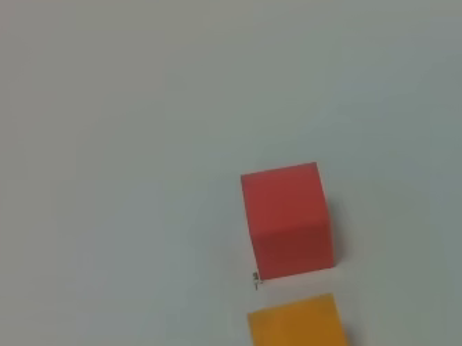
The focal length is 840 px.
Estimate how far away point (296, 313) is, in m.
0.387
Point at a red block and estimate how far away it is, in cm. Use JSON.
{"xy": [284, 201], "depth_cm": 42.4}
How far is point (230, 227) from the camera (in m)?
0.477
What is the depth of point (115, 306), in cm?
44.5
